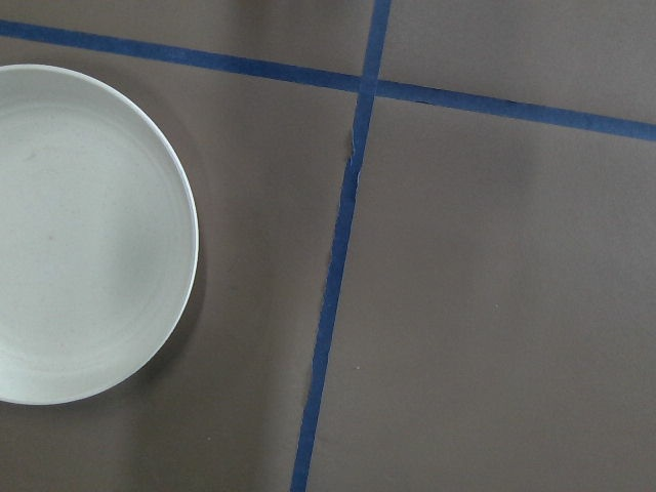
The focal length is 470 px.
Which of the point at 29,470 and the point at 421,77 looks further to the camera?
the point at 29,470

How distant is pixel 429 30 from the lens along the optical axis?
0.962 ft

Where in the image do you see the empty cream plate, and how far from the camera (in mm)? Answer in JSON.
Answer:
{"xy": [82, 236], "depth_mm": 305}

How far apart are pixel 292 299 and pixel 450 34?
0.193 metres

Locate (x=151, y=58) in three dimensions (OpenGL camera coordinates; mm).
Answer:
(-113, 118, -301)

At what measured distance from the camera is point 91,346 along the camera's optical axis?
0.306m

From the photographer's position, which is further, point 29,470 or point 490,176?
point 29,470

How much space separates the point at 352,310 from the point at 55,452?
8.77 inches

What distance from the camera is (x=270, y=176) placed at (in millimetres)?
302

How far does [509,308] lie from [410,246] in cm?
7.5

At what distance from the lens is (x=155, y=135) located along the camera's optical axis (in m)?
0.288

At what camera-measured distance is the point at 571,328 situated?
302 mm

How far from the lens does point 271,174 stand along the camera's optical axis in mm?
302

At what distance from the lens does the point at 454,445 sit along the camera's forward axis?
309 millimetres

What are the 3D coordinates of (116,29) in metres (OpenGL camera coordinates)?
(-0.135, 0.137, -0.300)

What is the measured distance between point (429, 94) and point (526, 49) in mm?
65

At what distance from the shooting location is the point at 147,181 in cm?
29.9
